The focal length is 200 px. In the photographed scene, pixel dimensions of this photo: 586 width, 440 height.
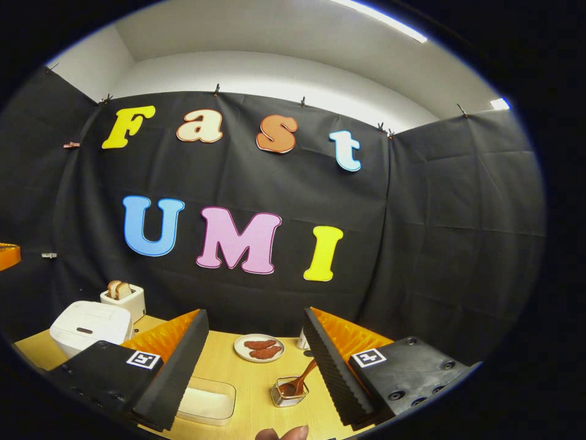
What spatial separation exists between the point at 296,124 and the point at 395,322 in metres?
1.252

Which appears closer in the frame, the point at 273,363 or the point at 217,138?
the point at 273,363

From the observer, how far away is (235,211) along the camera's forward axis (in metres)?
0.828

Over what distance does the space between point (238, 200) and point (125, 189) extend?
0.564 meters

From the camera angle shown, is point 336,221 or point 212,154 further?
point 336,221

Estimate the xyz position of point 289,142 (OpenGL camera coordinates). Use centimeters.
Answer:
(-0.5, 43.9, -91.6)

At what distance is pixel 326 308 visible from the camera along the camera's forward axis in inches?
35.75

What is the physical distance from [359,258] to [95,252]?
52.84 inches

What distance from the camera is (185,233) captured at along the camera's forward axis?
0.765m

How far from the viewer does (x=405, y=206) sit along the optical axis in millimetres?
913

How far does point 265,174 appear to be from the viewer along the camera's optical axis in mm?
871

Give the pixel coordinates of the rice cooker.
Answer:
[90, 326]

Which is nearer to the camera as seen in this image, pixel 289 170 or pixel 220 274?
pixel 220 274

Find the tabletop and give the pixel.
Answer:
(248,372)

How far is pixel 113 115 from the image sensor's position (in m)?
0.553

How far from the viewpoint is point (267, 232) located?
33.77 inches

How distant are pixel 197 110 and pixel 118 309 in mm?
1079

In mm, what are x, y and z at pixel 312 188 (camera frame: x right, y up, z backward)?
(96, 170, -926)

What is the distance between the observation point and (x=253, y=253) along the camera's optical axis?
2.750ft
